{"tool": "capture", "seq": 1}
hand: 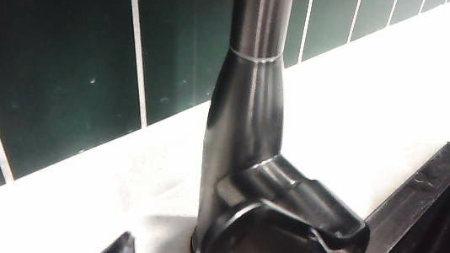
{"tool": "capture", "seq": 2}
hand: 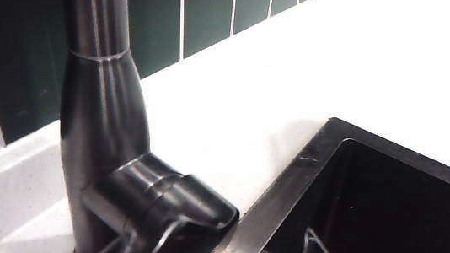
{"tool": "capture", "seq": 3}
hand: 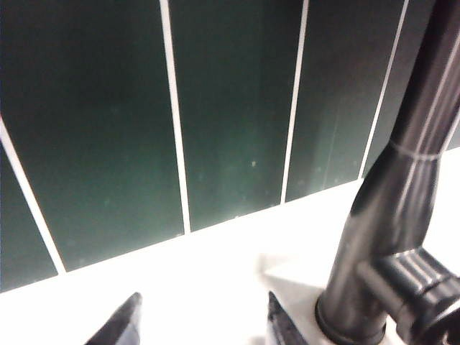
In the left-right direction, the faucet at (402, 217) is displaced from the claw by 4 inches to the right.
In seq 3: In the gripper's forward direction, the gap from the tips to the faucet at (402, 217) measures 3 inches.
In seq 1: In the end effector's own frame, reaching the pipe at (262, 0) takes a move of 0 inches to the right, 1 inch up and 3 inches forward.
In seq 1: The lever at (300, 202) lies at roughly 7 inches from the camera.
